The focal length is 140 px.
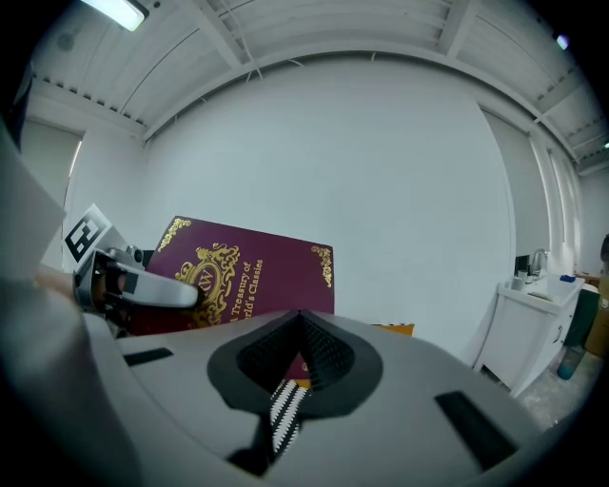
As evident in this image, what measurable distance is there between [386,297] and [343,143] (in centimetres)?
90.5

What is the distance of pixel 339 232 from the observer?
2.434 ft

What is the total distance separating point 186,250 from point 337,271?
2.279 feet

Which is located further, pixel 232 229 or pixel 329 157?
pixel 329 157

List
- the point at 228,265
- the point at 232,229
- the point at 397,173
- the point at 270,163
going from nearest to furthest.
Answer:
the point at 228,265, the point at 232,229, the point at 397,173, the point at 270,163

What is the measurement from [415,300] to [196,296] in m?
0.93

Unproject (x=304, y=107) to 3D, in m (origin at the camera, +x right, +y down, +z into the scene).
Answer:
(0.004, -0.919, 0.781)

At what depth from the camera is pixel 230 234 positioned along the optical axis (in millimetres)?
166

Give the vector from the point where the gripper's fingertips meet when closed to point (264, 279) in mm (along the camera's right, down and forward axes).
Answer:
(-37, -10, 45)

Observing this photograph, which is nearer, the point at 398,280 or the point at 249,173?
the point at 398,280

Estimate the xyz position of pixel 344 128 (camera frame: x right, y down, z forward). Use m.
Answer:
(0.253, -0.683, 0.727)

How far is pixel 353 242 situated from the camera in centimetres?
72.4

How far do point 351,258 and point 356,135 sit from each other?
0.72 m

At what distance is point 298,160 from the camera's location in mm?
794

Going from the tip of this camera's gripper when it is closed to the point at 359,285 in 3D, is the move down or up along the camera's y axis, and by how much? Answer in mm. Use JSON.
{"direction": "down", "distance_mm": 189}

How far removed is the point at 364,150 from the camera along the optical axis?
0.70 m

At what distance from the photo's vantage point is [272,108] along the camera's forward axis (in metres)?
0.83

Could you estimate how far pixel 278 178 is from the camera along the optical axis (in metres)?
0.82

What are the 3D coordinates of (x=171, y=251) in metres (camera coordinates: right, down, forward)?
(-0.163, 0.014, 0.140)

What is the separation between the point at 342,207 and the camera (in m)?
0.74

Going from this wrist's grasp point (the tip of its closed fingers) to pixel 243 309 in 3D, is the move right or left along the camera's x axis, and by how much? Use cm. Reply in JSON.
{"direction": "left", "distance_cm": 5.5}

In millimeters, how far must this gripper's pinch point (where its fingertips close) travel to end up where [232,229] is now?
123

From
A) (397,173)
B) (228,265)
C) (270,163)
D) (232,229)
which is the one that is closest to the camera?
(228,265)

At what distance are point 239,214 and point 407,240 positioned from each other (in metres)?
1.01

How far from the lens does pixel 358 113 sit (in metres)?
0.70

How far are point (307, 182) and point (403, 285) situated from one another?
0.78 m
